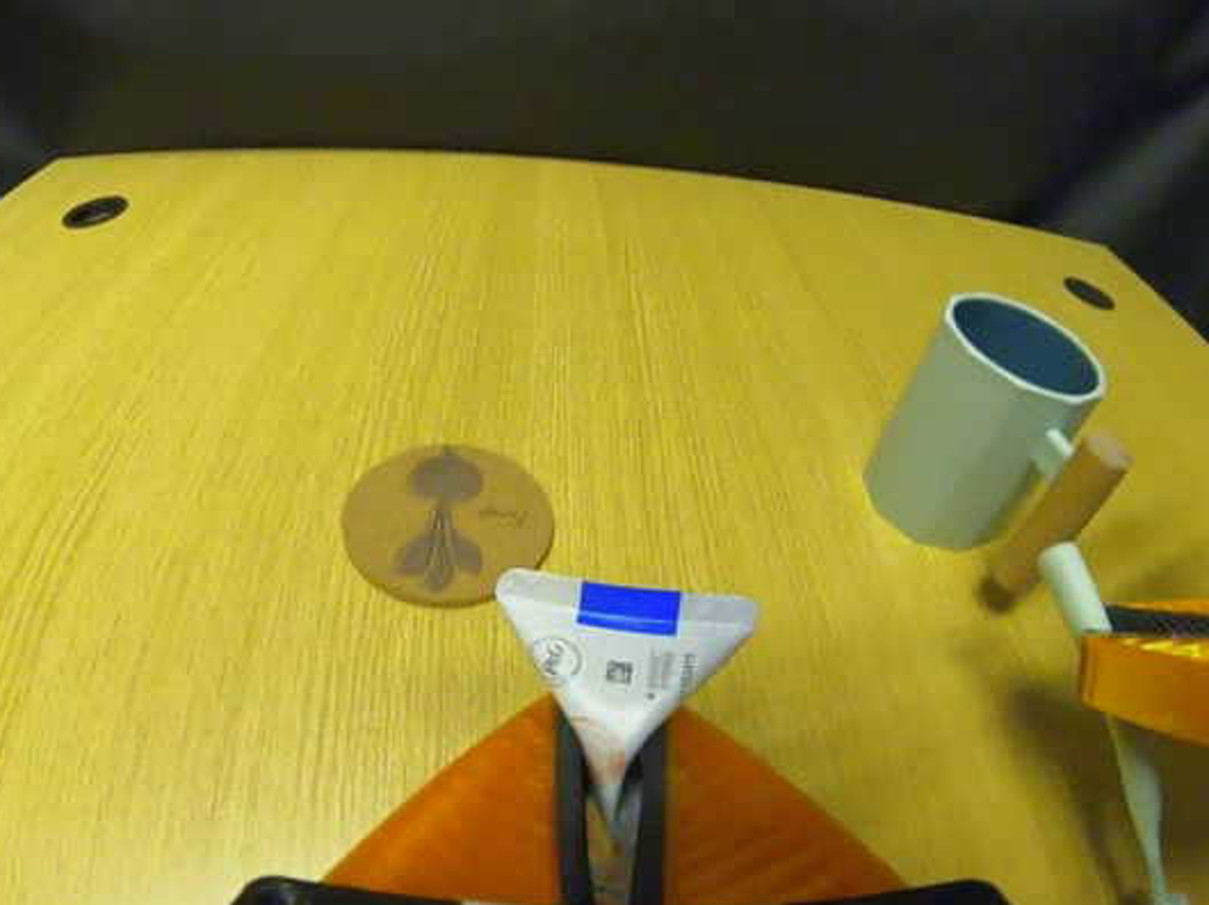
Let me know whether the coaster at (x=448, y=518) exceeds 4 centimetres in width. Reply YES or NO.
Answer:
YES
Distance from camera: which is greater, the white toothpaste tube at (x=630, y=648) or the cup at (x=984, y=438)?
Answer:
The cup
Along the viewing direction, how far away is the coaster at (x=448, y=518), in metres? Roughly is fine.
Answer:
~0.28 metres
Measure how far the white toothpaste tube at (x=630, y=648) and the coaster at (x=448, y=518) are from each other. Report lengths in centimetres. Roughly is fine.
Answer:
~17 centimetres
